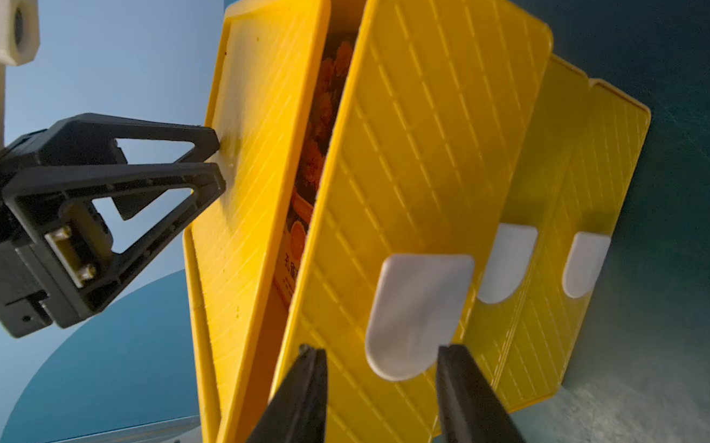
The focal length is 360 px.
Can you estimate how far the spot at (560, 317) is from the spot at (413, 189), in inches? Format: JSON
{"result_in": 6.6}
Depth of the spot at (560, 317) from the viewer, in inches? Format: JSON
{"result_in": 8.9}
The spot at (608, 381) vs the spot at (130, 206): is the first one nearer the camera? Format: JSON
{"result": false}
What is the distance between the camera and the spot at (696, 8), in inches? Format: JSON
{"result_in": 7.5}
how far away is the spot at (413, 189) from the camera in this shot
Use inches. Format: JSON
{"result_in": 4.5}
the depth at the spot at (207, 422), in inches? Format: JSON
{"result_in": 6.4}
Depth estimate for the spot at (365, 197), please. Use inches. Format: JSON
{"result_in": 4.3}
